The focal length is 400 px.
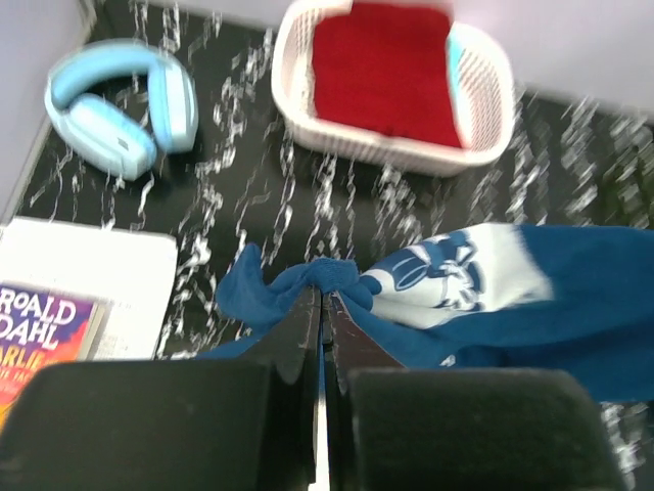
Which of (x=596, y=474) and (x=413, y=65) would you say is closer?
(x=596, y=474)

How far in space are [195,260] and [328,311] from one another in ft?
1.465

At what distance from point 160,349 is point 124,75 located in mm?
406

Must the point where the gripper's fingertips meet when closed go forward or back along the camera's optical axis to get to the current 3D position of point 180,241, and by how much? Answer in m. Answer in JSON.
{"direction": "forward", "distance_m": 0.383}

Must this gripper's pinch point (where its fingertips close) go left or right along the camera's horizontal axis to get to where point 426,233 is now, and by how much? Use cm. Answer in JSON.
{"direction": "right", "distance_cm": 15.1}

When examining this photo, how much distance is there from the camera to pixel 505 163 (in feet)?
2.217

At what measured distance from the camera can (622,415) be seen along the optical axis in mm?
569

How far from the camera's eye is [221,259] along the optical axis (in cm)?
53.5

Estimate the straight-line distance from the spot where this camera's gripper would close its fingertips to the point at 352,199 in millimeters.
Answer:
462

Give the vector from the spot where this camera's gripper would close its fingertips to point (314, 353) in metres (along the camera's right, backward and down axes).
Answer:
(-0.001, 0.061, 0.004)

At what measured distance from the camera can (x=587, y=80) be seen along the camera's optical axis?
0.704 m

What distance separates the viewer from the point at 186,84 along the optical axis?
51.8cm

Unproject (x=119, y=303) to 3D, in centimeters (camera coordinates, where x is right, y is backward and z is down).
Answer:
(-25.9, -48.9, 6.7)

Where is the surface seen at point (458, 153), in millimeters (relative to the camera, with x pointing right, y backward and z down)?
(183, -560, -134)

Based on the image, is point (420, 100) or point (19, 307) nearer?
point (19, 307)

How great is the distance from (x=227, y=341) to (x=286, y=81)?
37.9cm

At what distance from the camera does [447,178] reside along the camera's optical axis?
2.114ft

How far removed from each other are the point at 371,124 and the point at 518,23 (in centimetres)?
29.1

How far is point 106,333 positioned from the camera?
475mm

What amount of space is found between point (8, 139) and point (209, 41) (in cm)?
32.5

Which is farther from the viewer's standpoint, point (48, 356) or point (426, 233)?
point (426, 233)

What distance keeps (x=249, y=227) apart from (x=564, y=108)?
0.631 m

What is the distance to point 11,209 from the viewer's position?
512 mm

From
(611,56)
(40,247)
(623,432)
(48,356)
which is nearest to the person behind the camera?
(48,356)

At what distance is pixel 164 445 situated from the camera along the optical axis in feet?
0.099

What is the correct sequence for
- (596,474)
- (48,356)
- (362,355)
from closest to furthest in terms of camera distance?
(596,474) < (362,355) < (48,356)

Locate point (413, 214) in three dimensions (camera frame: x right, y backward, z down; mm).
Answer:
(130, -611, -54)
